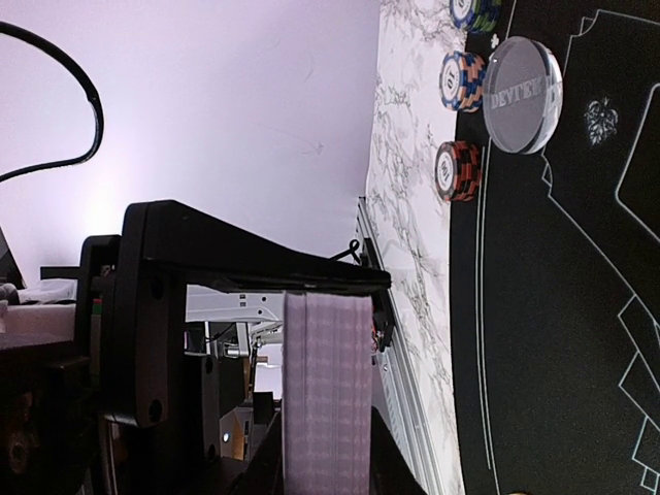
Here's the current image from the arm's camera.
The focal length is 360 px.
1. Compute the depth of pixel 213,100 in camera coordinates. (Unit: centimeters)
56.9 centimeters
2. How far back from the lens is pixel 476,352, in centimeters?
21.1 centimeters
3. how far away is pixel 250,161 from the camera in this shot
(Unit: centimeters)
64.9 centimeters
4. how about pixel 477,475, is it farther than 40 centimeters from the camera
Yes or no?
no
